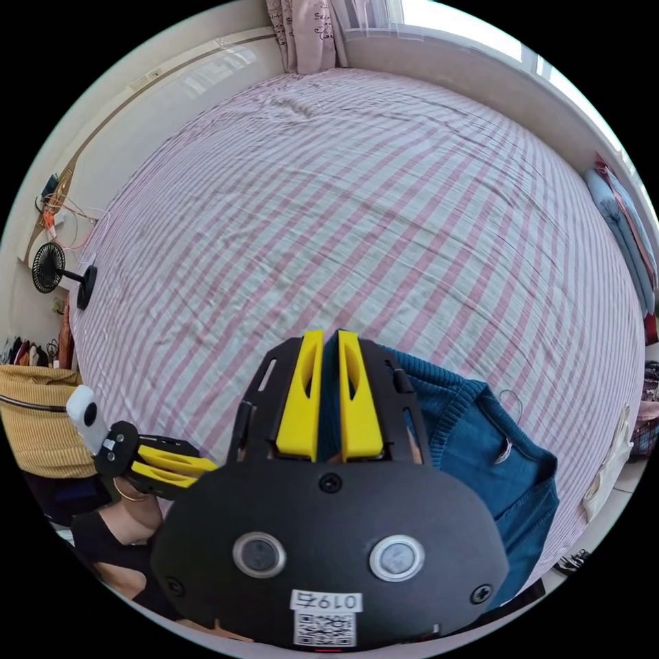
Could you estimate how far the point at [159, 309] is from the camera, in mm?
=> 352 mm.
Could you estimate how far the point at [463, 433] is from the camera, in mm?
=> 226 mm.
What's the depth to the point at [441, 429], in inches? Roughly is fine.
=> 9 in.
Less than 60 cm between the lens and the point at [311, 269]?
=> Yes.
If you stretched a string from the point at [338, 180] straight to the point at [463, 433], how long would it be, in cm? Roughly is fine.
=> 53 cm.
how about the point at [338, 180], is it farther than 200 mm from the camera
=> Yes.
